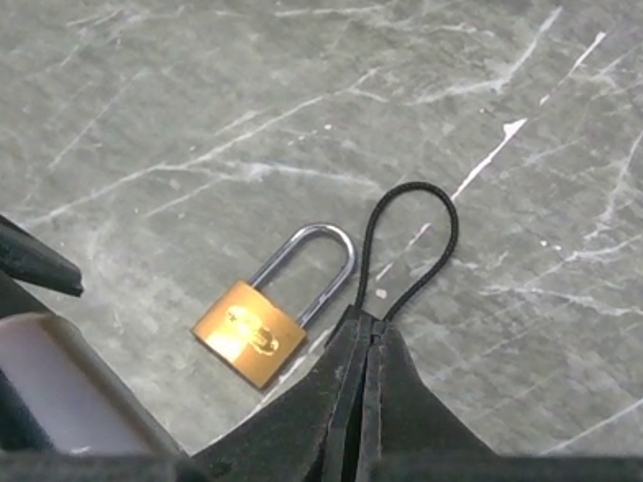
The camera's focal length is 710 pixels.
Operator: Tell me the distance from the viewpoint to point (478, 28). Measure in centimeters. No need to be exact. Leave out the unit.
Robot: 55
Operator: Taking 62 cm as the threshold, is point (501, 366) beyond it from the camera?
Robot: No
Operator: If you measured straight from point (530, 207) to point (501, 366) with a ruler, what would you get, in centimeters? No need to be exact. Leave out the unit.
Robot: 12
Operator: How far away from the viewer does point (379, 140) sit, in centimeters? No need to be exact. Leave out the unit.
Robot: 51
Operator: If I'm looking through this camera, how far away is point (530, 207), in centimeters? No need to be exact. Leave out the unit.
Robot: 50
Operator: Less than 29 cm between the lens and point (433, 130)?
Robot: No
